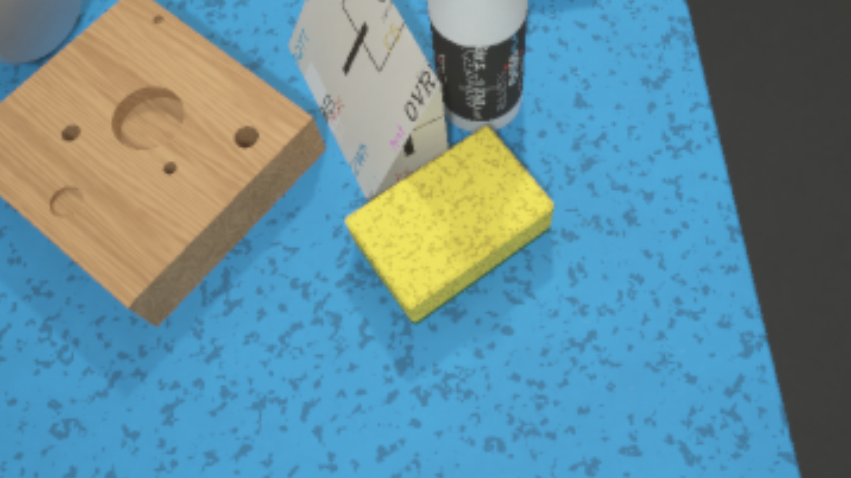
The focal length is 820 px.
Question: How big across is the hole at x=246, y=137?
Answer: 1.5 cm

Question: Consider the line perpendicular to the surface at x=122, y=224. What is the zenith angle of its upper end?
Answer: 0 deg

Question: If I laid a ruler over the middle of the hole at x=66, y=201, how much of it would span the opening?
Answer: 1.9 cm

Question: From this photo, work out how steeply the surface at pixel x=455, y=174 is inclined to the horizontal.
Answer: 0 deg

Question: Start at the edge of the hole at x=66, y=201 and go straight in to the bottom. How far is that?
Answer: 0.4 cm

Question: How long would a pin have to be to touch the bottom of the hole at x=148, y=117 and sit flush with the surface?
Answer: 1.3 cm

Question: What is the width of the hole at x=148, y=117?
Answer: 4.3 cm

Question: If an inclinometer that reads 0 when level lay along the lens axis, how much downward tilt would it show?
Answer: 69 deg

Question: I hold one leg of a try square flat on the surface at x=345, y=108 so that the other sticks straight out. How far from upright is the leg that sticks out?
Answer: 60 deg

